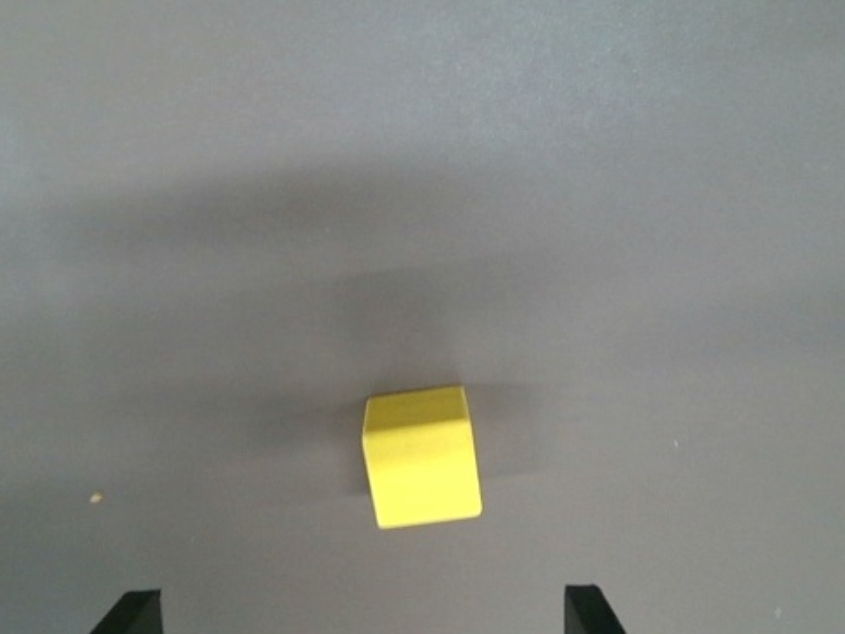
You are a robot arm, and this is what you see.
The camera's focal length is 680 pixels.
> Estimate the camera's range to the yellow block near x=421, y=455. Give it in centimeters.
31.1 cm from the camera.
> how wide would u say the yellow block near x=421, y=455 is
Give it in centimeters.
Best guess: 5.2 cm.
